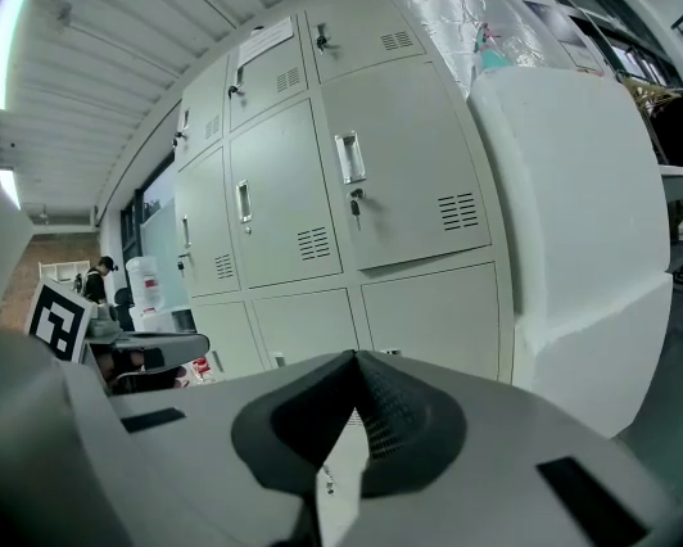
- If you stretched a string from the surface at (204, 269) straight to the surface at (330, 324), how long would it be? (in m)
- 0.435 metres.
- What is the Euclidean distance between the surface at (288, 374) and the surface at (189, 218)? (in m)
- 0.701 metres.
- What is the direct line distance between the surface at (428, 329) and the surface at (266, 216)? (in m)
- 0.440 metres.
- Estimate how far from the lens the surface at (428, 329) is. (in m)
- 0.368 metres.
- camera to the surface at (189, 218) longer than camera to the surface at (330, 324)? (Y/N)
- Y.
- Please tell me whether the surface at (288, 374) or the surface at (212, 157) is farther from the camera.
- The surface at (212, 157).
